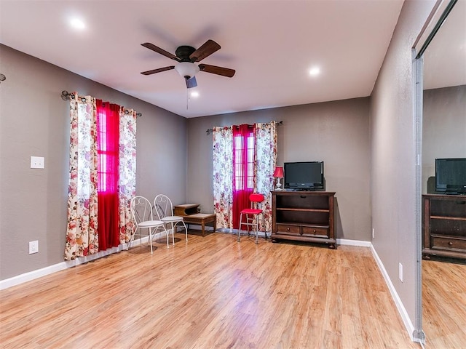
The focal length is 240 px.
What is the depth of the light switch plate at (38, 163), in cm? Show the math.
Endpoints: (30, 162), (44, 162)
Actual size ≈ 17.3 cm
Apparent size = 44 - 30 = 14 px
Distance = focal length · actual size / apparent size = 240 · 17.3 / 14 = 296.6 cm
